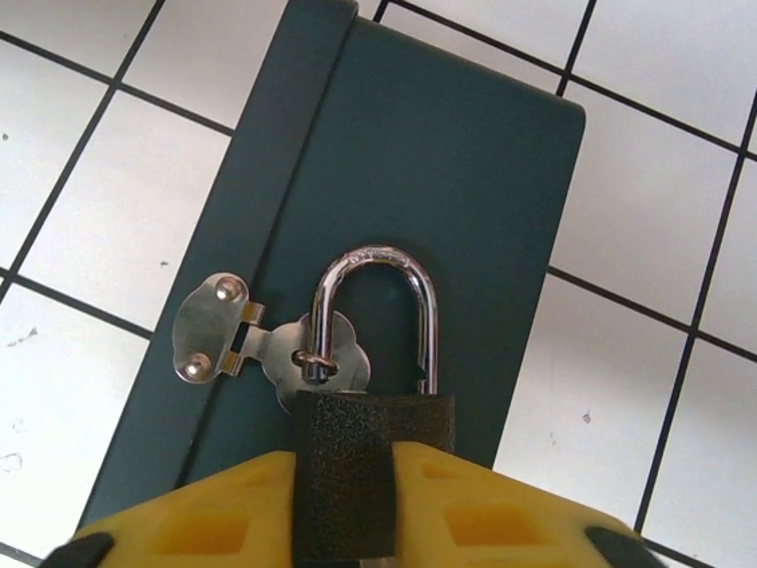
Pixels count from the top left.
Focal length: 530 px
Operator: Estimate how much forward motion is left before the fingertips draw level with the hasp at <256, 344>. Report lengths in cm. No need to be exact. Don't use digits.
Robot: Two centimetres
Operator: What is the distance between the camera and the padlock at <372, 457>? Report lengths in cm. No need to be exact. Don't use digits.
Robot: Nine centimetres
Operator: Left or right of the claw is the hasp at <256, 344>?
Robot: Left
